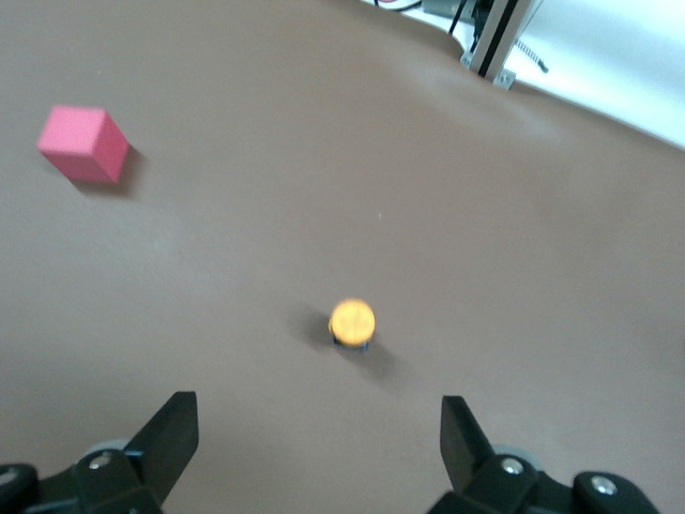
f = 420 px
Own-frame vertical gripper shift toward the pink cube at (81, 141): up
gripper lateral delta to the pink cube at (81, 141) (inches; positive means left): 11
